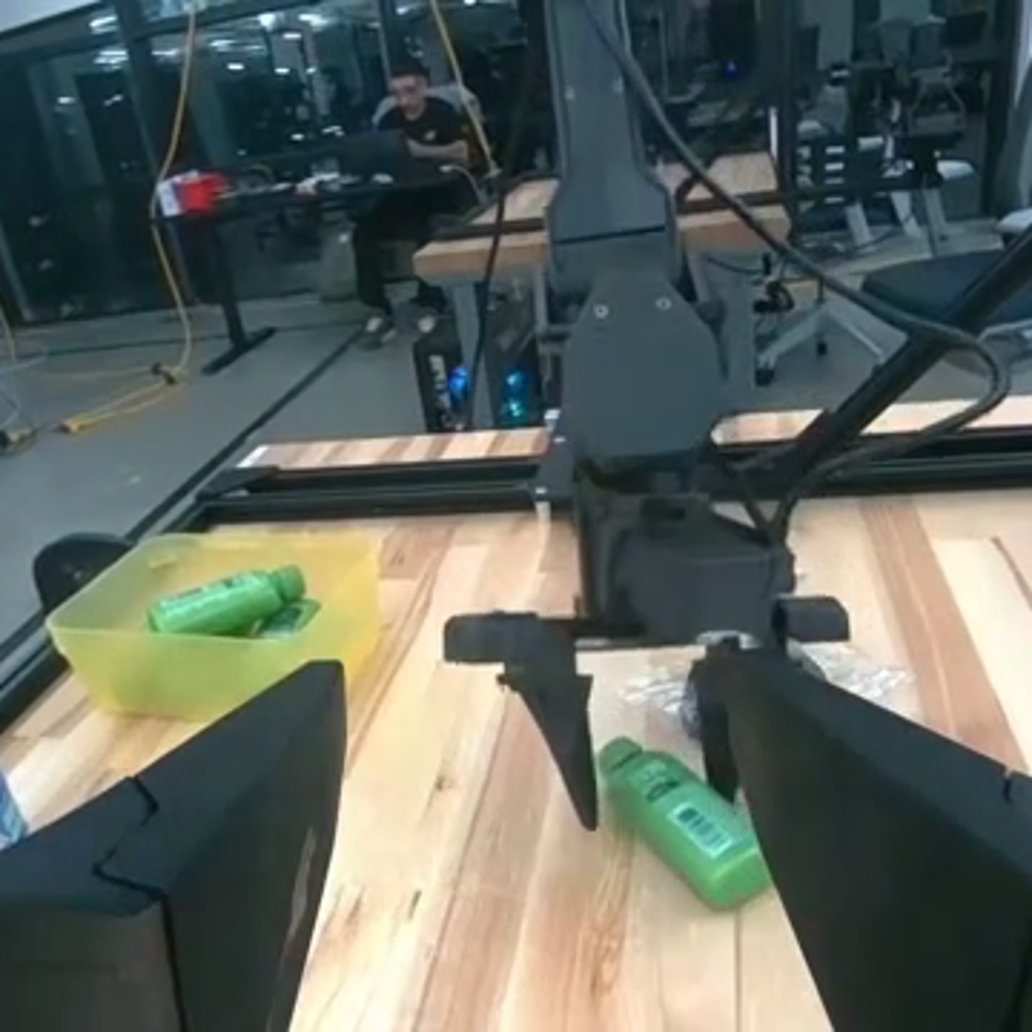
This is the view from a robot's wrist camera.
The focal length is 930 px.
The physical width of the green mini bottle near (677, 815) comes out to 1.5 inches.
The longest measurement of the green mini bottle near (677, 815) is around 4.0 inches.
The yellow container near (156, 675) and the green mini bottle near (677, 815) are 12.7 inches apart.
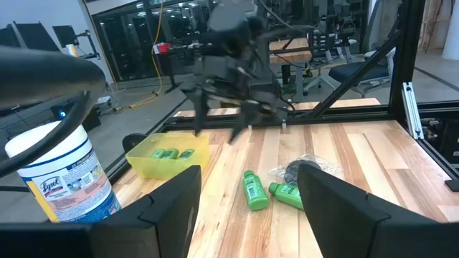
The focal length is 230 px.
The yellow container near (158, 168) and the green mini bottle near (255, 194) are 9.9 inches apart.
